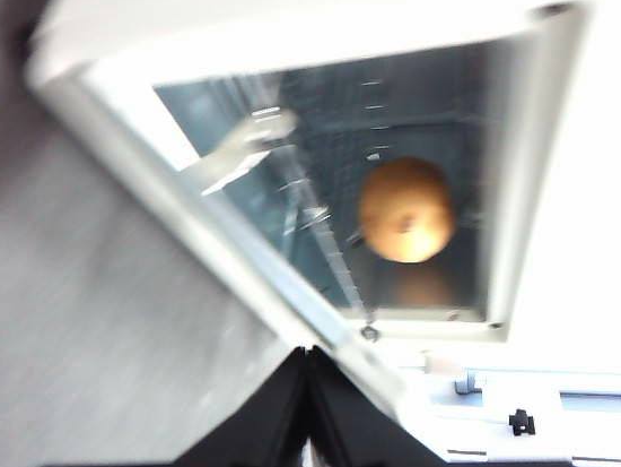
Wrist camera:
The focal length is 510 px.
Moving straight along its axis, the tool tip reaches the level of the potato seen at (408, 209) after 7.4 in.
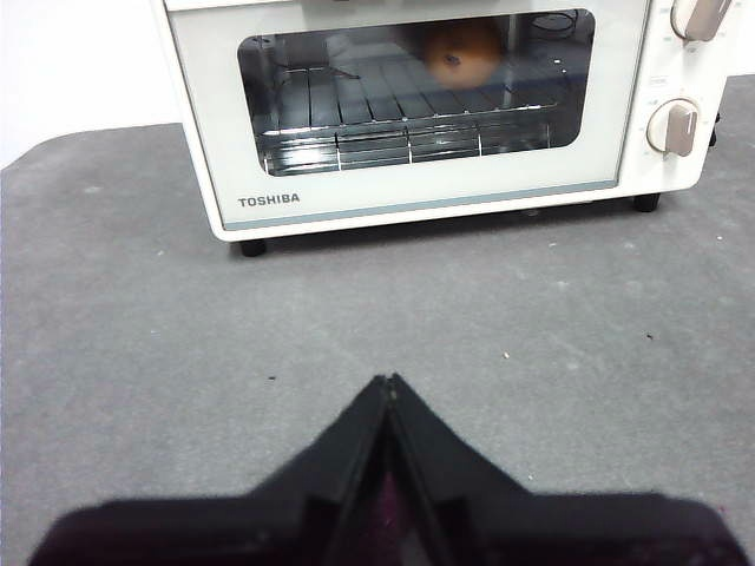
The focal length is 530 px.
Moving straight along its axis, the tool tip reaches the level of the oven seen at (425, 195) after 11.2 in.
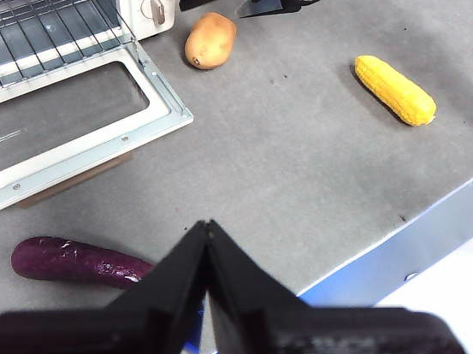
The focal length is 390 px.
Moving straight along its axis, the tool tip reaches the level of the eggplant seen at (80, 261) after 8.7 in.
